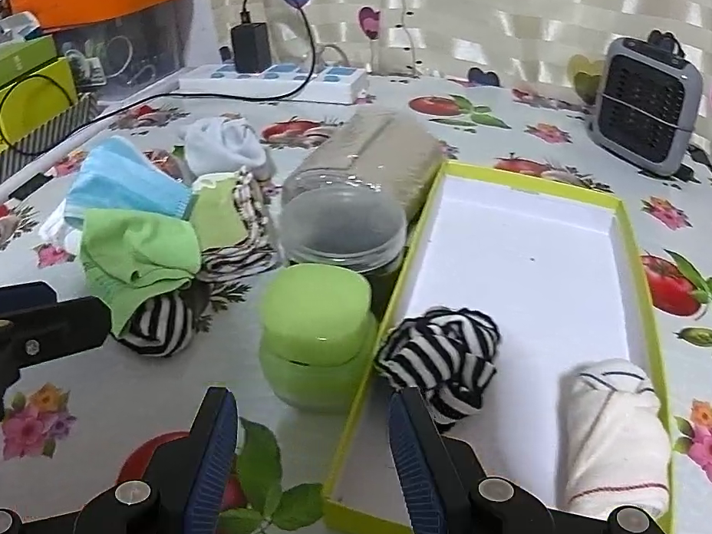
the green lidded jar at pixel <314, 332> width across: 52 millimeters
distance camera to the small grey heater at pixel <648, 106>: 369 millimeters
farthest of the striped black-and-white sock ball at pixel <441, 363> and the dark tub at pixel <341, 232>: the dark tub
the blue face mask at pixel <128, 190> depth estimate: 303 millimeters
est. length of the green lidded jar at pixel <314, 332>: 72 millimeters
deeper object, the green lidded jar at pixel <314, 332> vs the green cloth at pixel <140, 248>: the green cloth
